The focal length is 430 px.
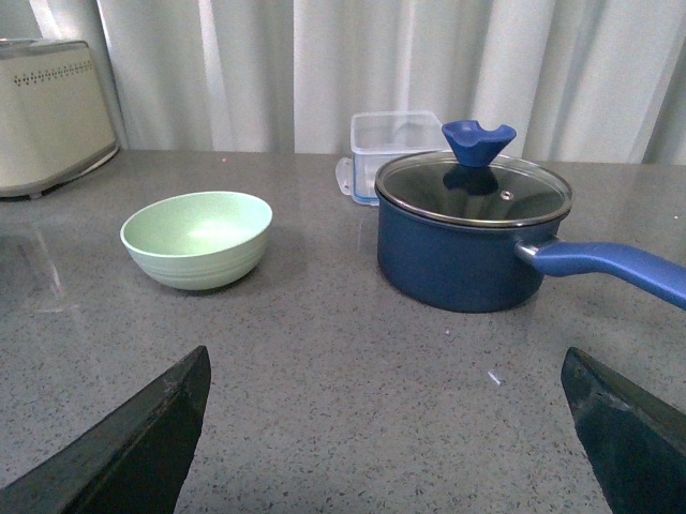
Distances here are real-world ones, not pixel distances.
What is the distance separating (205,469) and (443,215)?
0.233 metres

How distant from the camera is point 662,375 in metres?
0.306

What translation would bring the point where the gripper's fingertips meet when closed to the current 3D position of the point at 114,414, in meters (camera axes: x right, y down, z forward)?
(-0.049, 0.005, -0.025)

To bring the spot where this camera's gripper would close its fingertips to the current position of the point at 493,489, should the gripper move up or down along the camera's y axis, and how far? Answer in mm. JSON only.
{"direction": "down", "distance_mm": 103}

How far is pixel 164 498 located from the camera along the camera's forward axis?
8.0 centimetres

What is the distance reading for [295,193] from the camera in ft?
1.963

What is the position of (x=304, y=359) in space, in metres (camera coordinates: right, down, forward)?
(-0.029, 0.073, 0.320)

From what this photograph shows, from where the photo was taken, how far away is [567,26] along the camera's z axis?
0.633 meters

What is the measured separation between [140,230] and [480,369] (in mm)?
323

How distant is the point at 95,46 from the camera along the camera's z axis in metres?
0.689

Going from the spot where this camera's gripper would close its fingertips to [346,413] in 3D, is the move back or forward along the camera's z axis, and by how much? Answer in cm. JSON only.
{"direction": "forward", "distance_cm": 17.6}

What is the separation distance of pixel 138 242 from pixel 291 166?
1.151ft

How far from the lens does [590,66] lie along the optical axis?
2.146ft

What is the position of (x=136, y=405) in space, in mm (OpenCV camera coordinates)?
(-38, 26, 77)

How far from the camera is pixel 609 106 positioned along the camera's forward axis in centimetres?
67.6

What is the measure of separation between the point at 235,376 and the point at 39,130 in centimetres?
50.4

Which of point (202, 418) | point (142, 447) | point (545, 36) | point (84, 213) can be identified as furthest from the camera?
point (545, 36)

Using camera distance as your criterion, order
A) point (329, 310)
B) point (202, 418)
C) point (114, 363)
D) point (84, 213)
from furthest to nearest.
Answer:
point (84, 213), point (329, 310), point (114, 363), point (202, 418)

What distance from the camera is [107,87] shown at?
72.4 centimetres

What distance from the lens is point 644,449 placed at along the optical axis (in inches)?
3.00

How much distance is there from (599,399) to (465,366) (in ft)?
0.771

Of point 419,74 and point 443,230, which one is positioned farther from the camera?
point 419,74

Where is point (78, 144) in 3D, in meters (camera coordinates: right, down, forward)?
(-0.410, -0.183, 0.655)

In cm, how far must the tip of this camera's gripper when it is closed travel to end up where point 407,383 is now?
21.2

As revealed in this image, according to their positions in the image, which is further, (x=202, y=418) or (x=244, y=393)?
(x=244, y=393)

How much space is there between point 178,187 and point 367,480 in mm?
514

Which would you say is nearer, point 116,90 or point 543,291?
point 543,291
